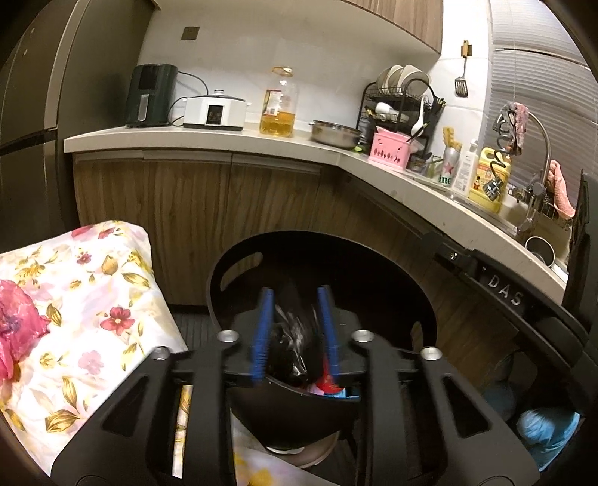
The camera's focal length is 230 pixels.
Operator: I'm trying to figure out if the spot at pixel [150, 175] or the spot at pixel [197, 83] is closer to the camera. Which?
Robot: spot at pixel [150, 175]
Operator: distance from the spot at pixel [422, 163] to the spot at pixel [197, 83], in inches? Number only.
Robot: 47.1
Operator: Camera distance of the spot at pixel [314, 49], in inches? Number only.
Robot: 36.9
Operator: Range to the spot at pixel [212, 51], in inches? Number only.
Robot: 32.5
Operator: The spot at pixel [212, 51] to the spot at pixel [150, 175], how far, in inches? Number only.
Robot: 31.7
Operator: The spot at pixel [465, 119] from the spot at pixel [279, 273], distance, in inches? Number only.
Robot: 42.1
